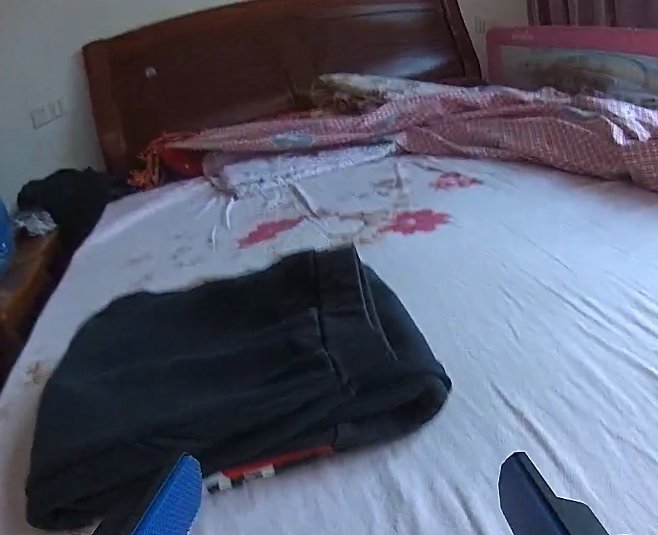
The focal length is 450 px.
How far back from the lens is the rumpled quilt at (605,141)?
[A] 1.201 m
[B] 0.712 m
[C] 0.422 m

[B] 0.712 m

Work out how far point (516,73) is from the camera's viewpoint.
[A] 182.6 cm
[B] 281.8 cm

[A] 182.6 cm

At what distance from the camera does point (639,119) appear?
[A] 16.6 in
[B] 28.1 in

[B] 28.1 in

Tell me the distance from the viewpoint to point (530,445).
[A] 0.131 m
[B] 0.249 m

[B] 0.249 m

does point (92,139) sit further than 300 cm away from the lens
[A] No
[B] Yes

[A] No

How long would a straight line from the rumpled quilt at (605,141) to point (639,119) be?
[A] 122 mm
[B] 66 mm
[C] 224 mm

[A] 122 mm

